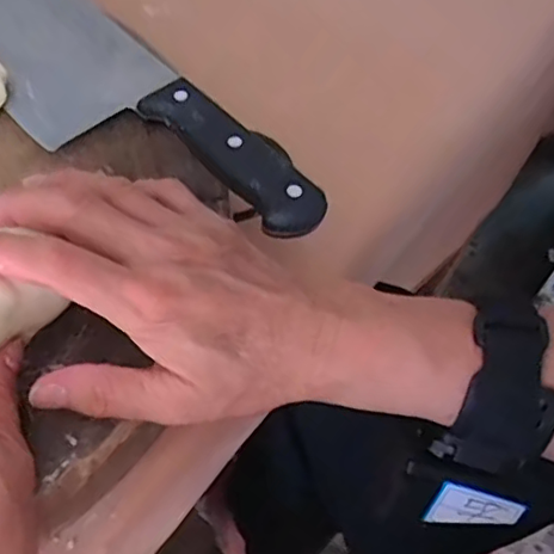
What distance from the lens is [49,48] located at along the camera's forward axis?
0.376 meters

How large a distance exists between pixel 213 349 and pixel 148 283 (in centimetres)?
3.5

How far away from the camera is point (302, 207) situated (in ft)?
1.033

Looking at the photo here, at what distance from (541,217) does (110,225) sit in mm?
972

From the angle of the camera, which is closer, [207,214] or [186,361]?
[186,361]

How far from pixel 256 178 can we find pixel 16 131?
5.05 inches

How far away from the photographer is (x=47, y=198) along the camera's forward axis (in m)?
0.270

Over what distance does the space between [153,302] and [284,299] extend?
2.07 inches

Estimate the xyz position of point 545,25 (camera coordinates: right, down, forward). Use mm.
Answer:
(451, -423, 1218)

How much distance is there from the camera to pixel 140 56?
1.241 ft

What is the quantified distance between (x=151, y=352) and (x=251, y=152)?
0.114m

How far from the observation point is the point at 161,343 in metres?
0.260

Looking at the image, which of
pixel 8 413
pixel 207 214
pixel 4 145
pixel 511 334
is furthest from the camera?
pixel 4 145

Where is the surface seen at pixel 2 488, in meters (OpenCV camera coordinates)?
(-0.087, 0.068, 0.215)

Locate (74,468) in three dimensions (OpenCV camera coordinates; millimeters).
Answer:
(-77, 73, 258)

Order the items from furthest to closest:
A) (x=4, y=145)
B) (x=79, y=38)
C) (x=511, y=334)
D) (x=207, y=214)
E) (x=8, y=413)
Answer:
(x=79, y=38)
(x=4, y=145)
(x=207, y=214)
(x=511, y=334)
(x=8, y=413)

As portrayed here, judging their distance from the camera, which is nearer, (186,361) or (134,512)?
(186,361)

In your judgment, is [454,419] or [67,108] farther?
[67,108]

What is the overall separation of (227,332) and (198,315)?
0.54 inches

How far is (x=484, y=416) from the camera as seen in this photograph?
0.276 meters

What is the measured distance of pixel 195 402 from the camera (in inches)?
10.33

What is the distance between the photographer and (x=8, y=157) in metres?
0.342

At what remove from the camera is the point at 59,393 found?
0.844ft
